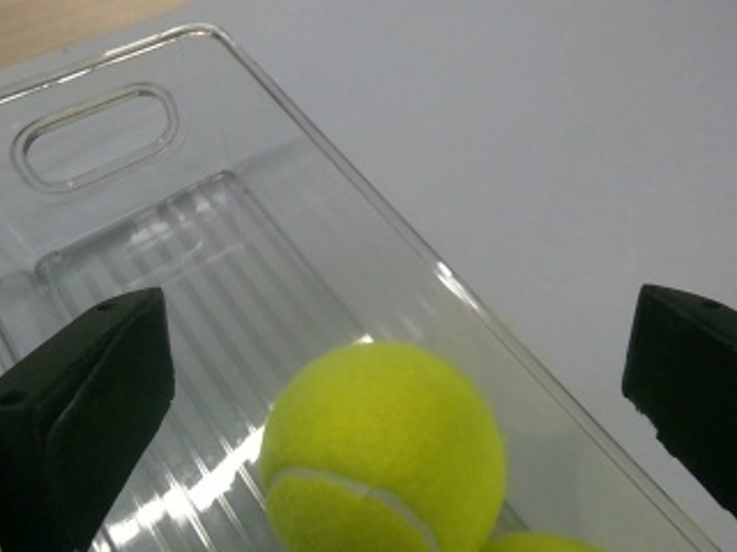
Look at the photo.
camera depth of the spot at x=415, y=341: 0.20 metres
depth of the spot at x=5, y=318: 0.18 metres
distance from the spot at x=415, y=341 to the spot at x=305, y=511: 0.10 metres
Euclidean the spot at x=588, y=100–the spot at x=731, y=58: 0.11 metres
